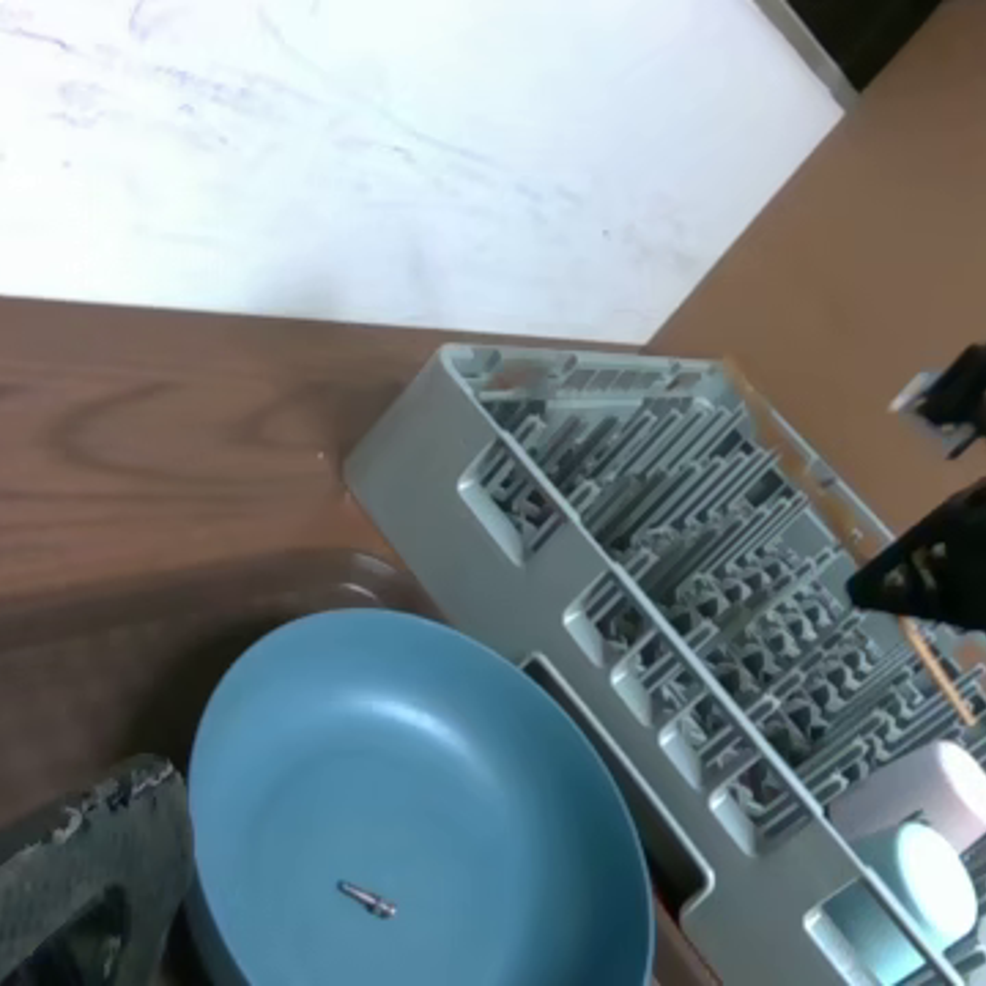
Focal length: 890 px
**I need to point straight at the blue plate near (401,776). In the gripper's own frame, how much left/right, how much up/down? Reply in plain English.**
In the end effector's frame, pointing the fingers straight at the blue plate near (401,776) calls for a shift of 8.8 centimetres left and 21.6 centimetres down.

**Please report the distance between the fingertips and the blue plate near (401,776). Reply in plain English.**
Measured from the fingertips, the blue plate is 32.8 centimetres away.

